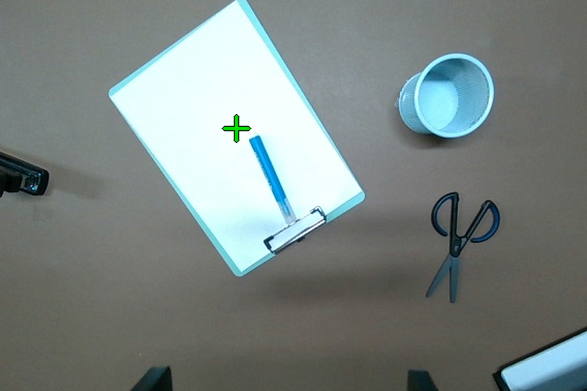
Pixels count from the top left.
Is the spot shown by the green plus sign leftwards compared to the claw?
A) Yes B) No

A)

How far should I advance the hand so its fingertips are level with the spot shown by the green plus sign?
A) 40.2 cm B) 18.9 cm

A)

